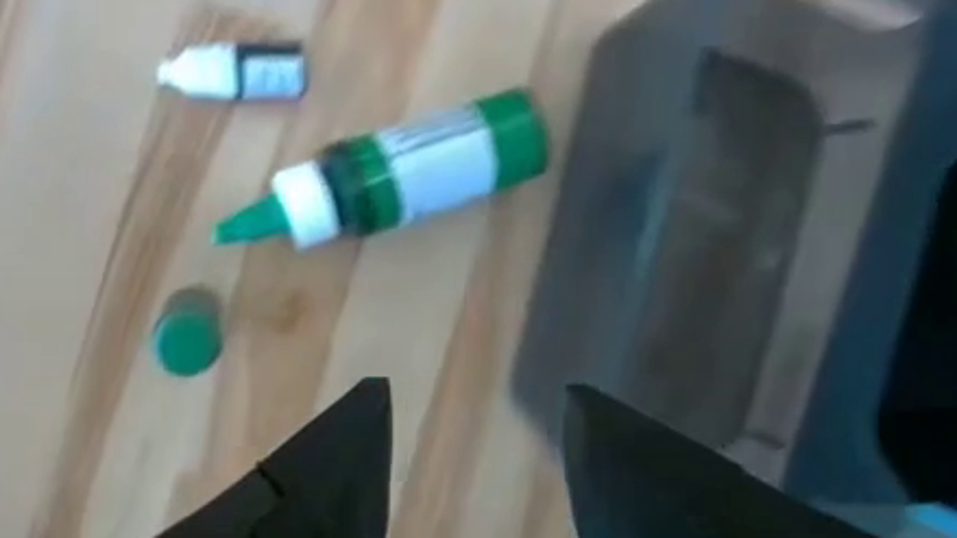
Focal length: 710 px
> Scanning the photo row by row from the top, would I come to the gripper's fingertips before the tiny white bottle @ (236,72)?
no
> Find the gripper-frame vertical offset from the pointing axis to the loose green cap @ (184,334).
3.1 cm down
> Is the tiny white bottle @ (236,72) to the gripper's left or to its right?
left
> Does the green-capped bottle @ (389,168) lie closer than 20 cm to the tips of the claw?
yes
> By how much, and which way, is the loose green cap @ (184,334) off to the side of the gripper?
8.1 cm left
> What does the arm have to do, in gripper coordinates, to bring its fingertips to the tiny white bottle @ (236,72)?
7.0 cm left, 4.2 cm up and 15.0 cm forward
